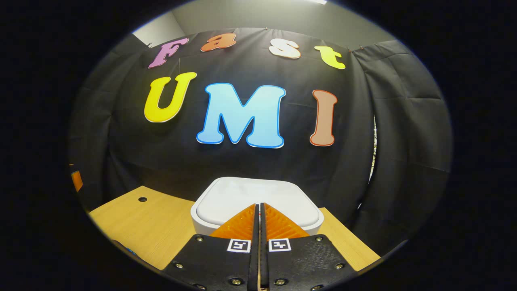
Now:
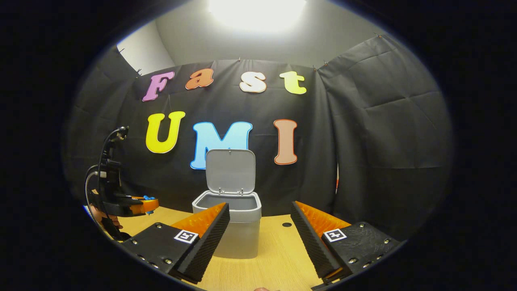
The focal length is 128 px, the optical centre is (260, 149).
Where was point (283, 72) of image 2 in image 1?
[318, 45]
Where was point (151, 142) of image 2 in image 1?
[150, 110]
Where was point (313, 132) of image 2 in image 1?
[352, 112]
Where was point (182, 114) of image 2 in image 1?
[193, 75]
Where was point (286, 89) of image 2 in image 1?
[323, 61]
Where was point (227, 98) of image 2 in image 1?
[252, 59]
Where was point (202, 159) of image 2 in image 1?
[214, 130]
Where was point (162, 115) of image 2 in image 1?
[168, 79]
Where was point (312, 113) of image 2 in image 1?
[352, 92]
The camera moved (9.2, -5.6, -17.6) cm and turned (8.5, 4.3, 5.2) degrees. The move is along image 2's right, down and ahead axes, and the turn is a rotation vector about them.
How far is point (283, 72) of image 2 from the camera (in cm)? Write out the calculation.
Same point in image 1: (318, 45)
Lens distortion: too large to triangulate
Depth ≈ 81.2 cm
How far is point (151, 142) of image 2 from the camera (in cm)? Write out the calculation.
Same point in image 1: (150, 110)
Lens distortion: too large to triangulate
Depth ≈ 60.5 cm
